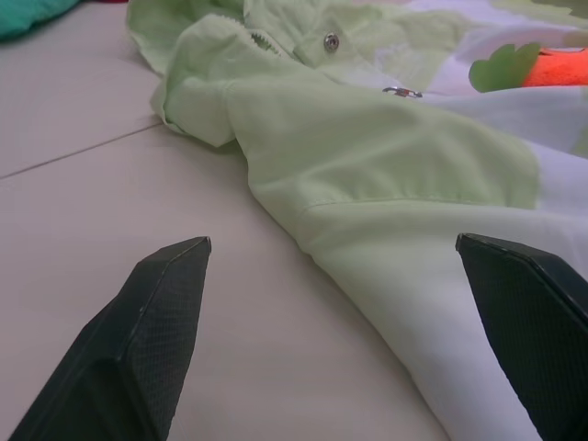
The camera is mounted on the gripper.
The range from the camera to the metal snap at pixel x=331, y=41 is 28.8 centimeters.
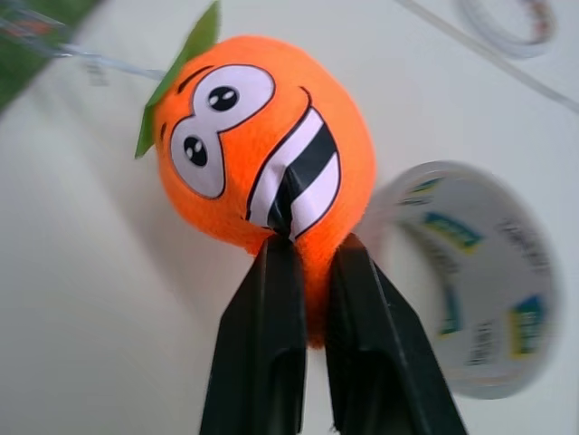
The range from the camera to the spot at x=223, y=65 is 8.7 centimeters.
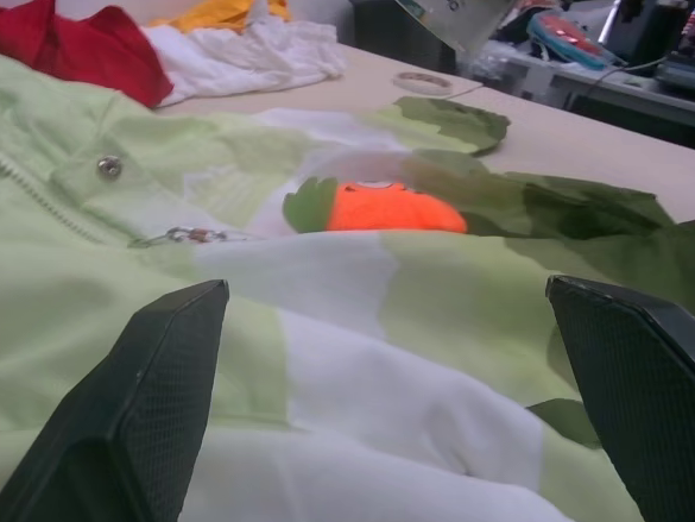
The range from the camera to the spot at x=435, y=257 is 21.7 centimeters.
